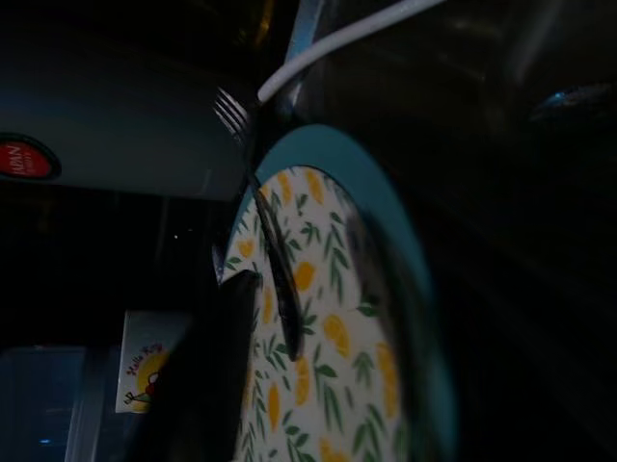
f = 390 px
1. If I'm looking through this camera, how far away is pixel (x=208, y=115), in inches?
12.3 in or so.
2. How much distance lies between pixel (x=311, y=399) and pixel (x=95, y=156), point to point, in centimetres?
My estimate is 23.9 cm.
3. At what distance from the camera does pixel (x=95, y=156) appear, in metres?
Pixel (x=95, y=156) sits about 0.283 m away.
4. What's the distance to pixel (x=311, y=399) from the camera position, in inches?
About 5.8 in from the camera.
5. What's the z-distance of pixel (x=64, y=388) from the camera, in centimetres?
40.9 cm, roughly.
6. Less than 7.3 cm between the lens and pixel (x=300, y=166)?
no
